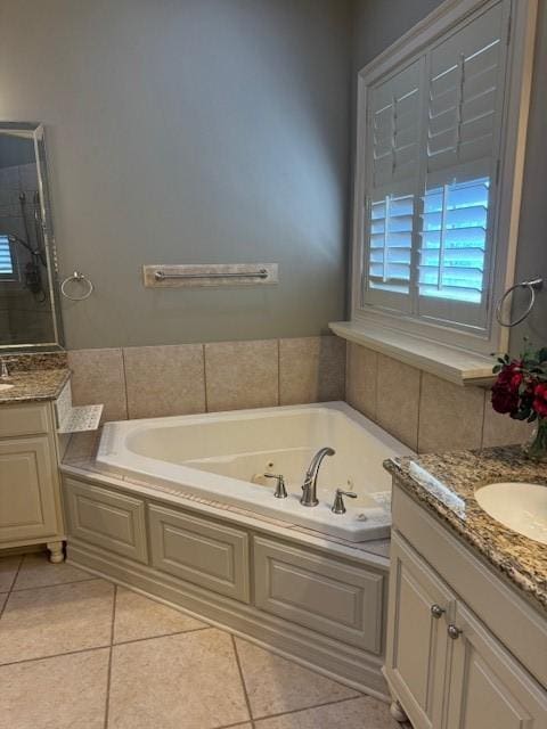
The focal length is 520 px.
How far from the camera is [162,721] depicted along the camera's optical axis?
1639 millimetres

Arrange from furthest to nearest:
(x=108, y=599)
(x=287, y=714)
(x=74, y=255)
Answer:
1. (x=74, y=255)
2. (x=108, y=599)
3. (x=287, y=714)

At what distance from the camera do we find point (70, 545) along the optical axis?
98.3 inches

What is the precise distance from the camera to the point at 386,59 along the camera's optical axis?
238 cm

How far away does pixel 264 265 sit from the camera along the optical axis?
2.89 m

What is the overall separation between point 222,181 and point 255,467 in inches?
59.8

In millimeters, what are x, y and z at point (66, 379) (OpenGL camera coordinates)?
(-1027, -76, -2605)

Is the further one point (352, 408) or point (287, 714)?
point (352, 408)

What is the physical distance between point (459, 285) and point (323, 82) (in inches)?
60.5

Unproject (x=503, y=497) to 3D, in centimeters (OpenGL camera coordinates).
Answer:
(58, -34, -133)

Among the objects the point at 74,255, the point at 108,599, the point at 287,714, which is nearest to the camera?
the point at 287,714

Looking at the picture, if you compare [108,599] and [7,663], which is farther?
[108,599]

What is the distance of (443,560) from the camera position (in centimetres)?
122

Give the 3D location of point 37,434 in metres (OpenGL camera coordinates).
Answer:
(-1.05, -0.31, -2.33)

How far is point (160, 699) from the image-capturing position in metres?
1.72

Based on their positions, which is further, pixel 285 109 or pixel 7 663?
pixel 285 109

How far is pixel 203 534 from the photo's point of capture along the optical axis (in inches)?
79.7

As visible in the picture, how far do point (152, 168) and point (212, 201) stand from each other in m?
0.34

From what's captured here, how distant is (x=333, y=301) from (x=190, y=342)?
2.79 ft

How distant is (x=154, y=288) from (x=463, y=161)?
1629 millimetres

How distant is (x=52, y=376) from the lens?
2617mm

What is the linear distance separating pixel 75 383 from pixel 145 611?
4.01 ft

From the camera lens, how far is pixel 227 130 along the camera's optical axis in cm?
272
